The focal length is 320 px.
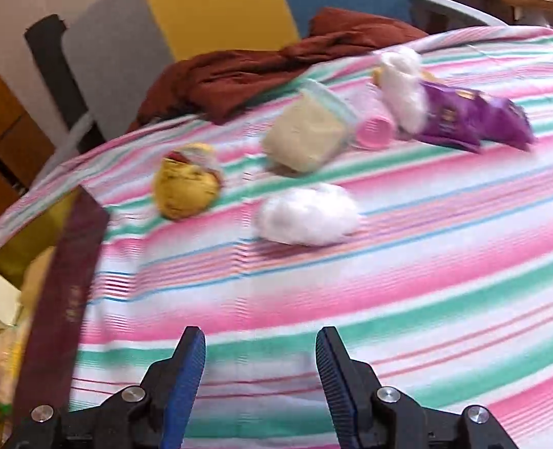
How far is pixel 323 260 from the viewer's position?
194 millimetres

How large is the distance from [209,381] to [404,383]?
0.105 meters

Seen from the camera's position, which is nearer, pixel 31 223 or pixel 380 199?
pixel 380 199

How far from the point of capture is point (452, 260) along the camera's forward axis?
16.5 cm

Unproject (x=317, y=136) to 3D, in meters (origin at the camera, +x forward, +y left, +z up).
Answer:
(0.231, -0.032, 0.067)

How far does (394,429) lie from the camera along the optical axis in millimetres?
60

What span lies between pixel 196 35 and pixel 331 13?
0.446 metres

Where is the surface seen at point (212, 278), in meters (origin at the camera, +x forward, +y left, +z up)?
(0.211, 0.044, -0.037)

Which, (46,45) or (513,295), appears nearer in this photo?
(513,295)

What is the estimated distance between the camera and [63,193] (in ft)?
1.504

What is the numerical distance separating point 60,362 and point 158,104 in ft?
1.301

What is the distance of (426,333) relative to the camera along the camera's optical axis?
142 mm

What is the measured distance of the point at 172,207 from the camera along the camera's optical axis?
251 millimetres

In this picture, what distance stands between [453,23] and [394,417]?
1.424 meters

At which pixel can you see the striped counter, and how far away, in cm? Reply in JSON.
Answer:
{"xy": [369, 277], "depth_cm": 17.6}

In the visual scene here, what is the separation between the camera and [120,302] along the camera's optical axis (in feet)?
0.729

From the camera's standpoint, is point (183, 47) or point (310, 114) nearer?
point (310, 114)

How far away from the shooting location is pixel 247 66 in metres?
0.382
